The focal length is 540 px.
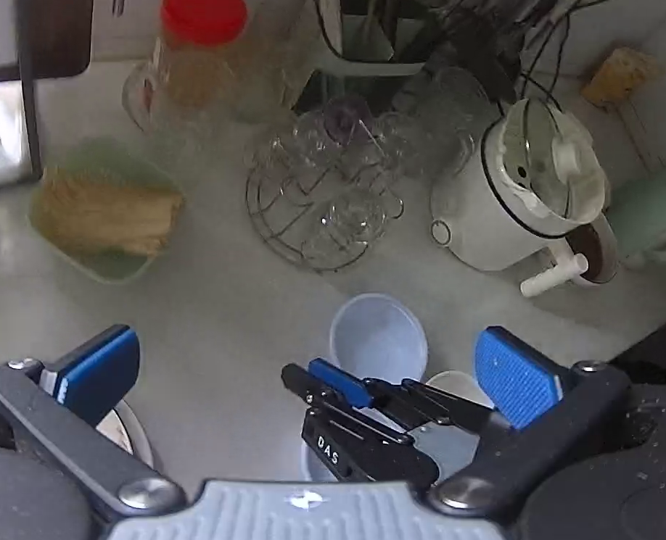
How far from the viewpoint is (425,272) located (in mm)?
707

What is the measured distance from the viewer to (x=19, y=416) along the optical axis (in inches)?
2.97

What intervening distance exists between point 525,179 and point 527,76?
40.7 cm

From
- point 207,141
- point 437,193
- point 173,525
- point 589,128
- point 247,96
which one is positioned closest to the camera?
point 173,525

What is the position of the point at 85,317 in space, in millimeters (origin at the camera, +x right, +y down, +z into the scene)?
(-250, 53, 515)

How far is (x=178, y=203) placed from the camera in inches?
19.72

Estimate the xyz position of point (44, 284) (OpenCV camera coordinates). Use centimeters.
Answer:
(-29.4, 2.1, 50.6)

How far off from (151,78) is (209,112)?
0.077 m

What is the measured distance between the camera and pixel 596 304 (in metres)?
0.832

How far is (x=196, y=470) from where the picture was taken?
0.509 m

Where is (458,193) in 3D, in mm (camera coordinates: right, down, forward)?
(159, -95, 678)

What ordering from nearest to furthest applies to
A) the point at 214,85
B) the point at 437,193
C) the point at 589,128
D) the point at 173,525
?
1. the point at 173,525
2. the point at 214,85
3. the point at 437,193
4. the point at 589,128

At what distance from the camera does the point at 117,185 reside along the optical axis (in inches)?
20.10

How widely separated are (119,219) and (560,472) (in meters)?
0.490

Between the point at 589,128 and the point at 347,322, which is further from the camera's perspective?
the point at 589,128

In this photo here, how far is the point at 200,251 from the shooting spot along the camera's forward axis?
0.591 metres

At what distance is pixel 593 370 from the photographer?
10.0 centimetres

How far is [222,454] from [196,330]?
13.2cm

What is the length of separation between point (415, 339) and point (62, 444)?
0.570 meters

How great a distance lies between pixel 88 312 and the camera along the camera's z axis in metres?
0.518

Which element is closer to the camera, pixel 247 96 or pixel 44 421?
pixel 44 421

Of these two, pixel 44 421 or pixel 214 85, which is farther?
pixel 214 85

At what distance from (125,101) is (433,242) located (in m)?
0.431
